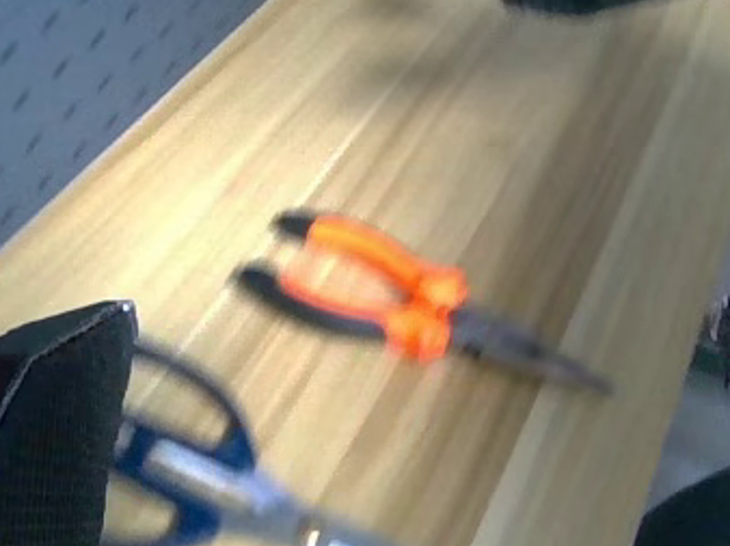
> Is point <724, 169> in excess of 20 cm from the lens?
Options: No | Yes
Yes
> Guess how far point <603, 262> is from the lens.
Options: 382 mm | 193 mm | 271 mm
382 mm
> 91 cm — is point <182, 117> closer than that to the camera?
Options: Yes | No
Yes
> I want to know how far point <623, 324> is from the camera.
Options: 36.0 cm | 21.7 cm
36.0 cm
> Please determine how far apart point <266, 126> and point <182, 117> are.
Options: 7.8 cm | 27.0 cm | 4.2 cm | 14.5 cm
4.2 cm
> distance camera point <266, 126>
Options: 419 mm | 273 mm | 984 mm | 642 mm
419 mm
